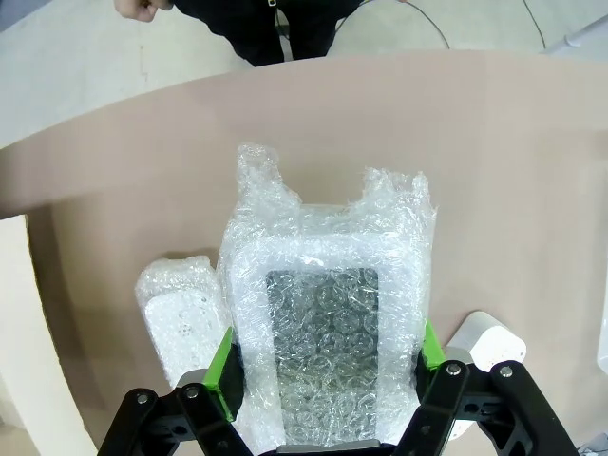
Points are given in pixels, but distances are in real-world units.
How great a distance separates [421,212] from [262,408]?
9.6 centimetres

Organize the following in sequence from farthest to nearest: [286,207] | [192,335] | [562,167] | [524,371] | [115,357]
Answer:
1. [115,357]
2. [562,167]
3. [192,335]
4. [286,207]
5. [524,371]

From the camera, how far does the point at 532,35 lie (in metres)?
1.138

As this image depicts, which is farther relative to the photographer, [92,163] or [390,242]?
[92,163]

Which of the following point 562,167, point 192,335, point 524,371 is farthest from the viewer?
point 562,167

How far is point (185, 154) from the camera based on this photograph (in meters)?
0.317

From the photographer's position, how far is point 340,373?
0.117 m

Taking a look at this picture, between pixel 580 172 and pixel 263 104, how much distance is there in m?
0.368

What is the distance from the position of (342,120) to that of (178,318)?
0.235 meters

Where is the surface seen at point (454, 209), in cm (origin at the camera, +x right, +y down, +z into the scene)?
(14.9, -2.3, 31.6)

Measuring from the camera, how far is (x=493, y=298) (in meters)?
0.326

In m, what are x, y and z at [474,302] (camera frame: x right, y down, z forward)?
(0.180, 0.074, 0.327)

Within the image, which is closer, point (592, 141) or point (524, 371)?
point (524, 371)

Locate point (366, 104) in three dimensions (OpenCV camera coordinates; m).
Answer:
(0.059, -0.121, 0.307)

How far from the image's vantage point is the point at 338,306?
114mm

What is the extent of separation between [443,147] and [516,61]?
145 millimetres

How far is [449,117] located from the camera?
30.5 centimetres

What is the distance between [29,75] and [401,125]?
1.755 meters

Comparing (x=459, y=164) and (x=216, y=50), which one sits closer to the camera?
(x=459, y=164)

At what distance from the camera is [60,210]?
1.067 ft

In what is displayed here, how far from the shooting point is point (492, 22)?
3.735ft

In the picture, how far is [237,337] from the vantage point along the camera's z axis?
4.69 inches

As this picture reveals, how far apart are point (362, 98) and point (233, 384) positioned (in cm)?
27.7
